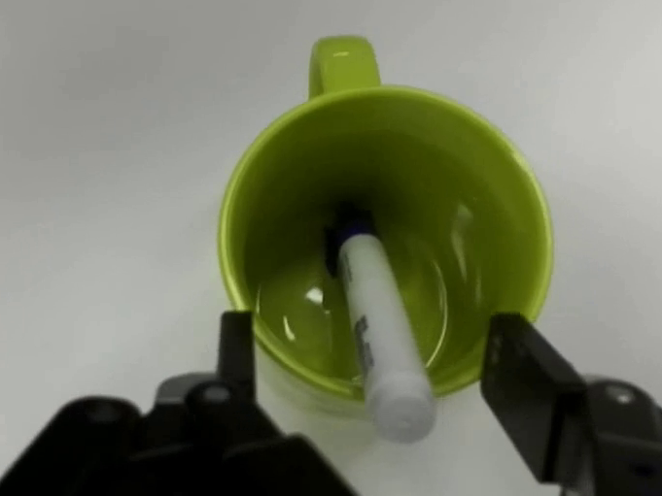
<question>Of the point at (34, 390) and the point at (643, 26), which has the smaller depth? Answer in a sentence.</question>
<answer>That would be the point at (34, 390).</answer>
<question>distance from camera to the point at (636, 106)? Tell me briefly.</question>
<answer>Roughly 306 millimetres.</answer>
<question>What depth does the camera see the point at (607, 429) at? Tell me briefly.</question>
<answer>Roughly 115 millimetres from the viewpoint.</answer>
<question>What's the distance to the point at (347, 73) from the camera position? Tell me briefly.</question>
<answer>225 millimetres from the camera.</answer>
